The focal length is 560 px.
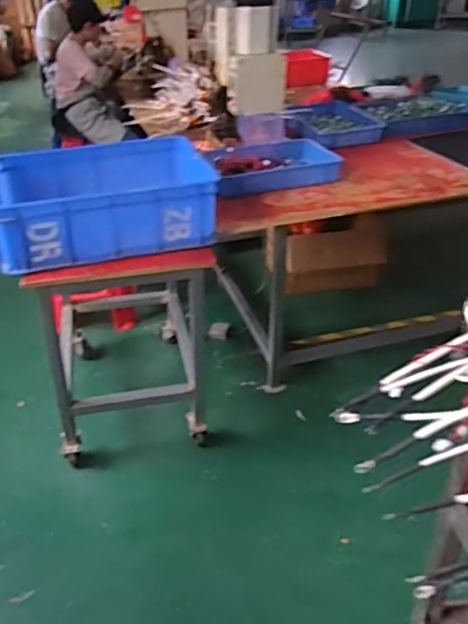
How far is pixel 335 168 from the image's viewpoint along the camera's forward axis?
70.20 inches

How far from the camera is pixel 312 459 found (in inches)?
69.67

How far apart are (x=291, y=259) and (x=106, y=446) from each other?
1127mm

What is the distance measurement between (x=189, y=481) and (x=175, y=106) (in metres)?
1.562

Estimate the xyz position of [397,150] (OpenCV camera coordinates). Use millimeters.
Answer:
(585, -585, 2027)

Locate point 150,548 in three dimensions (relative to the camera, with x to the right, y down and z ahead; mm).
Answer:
(-228, 640, 1556)

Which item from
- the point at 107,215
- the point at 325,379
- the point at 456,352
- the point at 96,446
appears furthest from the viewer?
the point at 325,379

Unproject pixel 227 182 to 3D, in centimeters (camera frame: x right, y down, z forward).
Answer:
(-2.2, -41.2, 175.6)

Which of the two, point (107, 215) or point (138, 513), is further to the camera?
point (138, 513)

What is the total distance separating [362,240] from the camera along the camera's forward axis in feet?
7.739

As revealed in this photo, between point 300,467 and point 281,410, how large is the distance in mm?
296

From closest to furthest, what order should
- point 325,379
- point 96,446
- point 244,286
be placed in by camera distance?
1. point 96,446
2. point 325,379
3. point 244,286

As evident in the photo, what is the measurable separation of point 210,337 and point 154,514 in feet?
2.595

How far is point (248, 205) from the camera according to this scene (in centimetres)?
182.1

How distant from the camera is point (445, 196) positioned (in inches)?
68.00

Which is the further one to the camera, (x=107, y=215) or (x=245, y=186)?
(x=245, y=186)

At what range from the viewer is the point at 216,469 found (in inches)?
68.49

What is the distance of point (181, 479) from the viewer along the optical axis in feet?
5.628

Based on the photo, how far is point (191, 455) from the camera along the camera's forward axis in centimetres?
176.9

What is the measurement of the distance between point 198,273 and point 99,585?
0.845 m

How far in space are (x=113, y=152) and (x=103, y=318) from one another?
0.942 meters

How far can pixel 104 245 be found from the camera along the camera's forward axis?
1411 millimetres

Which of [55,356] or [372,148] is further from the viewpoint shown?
[372,148]
